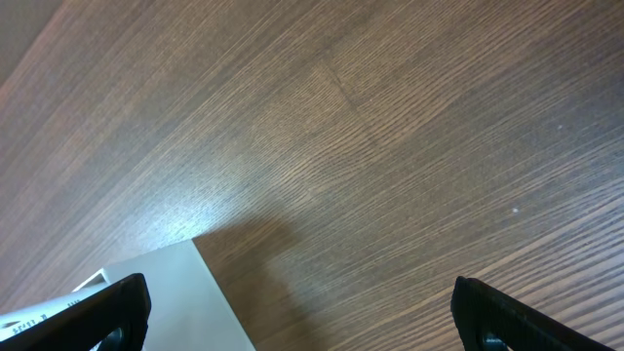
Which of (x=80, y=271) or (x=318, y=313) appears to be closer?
(x=318, y=313)

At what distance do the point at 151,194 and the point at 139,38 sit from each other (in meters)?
0.17

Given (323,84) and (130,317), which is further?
(323,84)

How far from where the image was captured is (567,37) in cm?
22.6

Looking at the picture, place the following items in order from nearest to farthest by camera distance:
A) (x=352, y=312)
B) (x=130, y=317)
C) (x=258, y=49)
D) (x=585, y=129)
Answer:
(x=130, y=317) → (x=585, y=129) → (x=352, y=312) → (x=258, y=49)

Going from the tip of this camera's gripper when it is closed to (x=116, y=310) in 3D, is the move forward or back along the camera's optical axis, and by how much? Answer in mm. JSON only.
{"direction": "back", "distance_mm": 17}

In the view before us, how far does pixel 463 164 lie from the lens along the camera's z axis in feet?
0.82

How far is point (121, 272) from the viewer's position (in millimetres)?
251

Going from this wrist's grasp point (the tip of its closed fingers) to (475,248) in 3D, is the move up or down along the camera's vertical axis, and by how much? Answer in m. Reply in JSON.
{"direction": "down", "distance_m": 0.024}

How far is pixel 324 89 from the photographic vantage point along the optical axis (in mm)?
285

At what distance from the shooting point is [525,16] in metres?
0.23

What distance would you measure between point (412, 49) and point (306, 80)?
0.310 feet

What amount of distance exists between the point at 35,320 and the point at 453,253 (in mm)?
300

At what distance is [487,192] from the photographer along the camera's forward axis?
0.805 ft

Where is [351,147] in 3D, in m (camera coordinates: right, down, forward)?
(0.037, -0.023, 0.278)

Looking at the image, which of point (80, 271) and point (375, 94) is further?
point (80, 271)

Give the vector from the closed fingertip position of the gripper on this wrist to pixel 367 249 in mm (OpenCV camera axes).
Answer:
(51, 31, 182)

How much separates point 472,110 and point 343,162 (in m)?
0.11

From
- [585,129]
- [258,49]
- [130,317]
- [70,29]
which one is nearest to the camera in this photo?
[130,317]

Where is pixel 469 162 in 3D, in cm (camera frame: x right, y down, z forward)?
(12.7, -0.9, 24.9)

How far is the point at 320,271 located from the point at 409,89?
17.8 cm

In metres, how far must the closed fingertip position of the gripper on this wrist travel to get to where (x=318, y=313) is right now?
0.22

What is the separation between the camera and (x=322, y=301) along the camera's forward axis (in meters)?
0.29

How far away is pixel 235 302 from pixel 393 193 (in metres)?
0.19

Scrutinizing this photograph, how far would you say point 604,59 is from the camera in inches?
8.65

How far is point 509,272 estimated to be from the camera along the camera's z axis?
9.54 inches

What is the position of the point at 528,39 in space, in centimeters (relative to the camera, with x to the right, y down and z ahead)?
(16.4, -10.1, 23.3)
